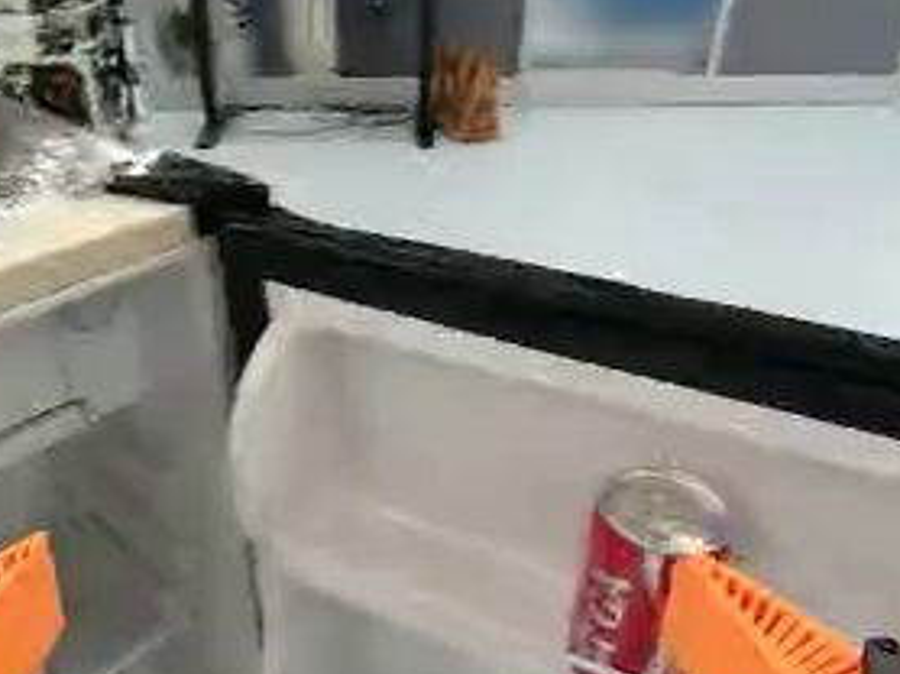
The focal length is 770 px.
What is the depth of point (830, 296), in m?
2.054
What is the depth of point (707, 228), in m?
2.429
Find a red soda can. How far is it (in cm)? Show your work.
Position in the image: (652, 516)
Endpoints: (609, 666), (679, 470)
Apparent size = √((679 - 609)² + (666 - 470)²) = 208 px
Real size ≈ 9.2 cm
Depth = focal length × real size / apparent size = 770 × 9.2 / 208 = 34.1 cm
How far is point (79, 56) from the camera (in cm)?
264.5
